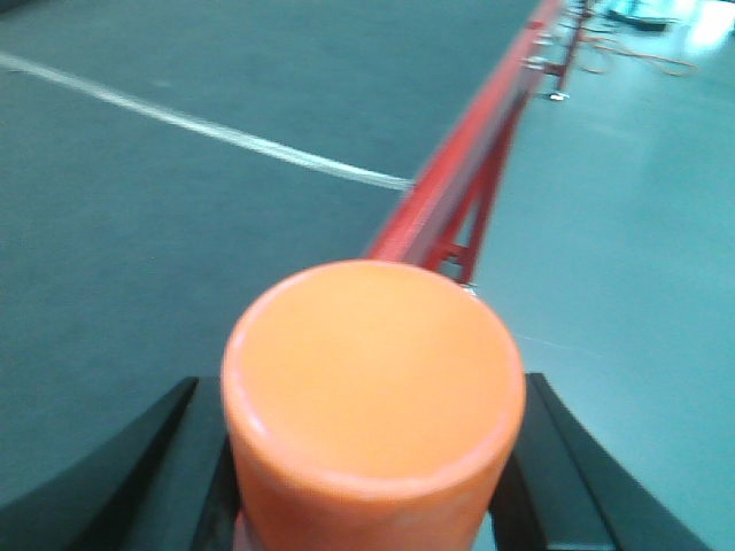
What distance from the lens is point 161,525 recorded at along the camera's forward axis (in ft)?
0.247

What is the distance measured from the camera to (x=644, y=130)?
330.7 cm

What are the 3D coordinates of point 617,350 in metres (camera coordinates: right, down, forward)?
(0.916, 0.344, 2.012)

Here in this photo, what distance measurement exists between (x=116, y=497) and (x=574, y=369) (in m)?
2.054

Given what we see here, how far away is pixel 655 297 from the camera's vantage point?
221.1cm

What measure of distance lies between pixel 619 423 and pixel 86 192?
172.6 centimetres

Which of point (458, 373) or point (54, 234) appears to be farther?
point (54, 234)

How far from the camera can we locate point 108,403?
1.528ft

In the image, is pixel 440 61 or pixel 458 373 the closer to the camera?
pixel 458 373

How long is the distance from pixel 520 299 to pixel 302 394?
7.167 ft

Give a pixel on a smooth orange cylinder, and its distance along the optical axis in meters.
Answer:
(373, 367), 0.088 meters

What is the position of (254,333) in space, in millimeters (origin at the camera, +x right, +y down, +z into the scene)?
(-16, 13, 91)

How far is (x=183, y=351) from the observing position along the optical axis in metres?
0.486

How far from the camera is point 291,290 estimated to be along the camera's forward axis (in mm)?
99

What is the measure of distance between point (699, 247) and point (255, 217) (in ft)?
8.028

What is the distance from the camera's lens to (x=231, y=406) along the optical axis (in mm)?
83

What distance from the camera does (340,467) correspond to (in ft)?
0.244

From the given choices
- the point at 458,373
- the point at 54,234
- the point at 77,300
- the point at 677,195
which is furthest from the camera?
the point at 677,195
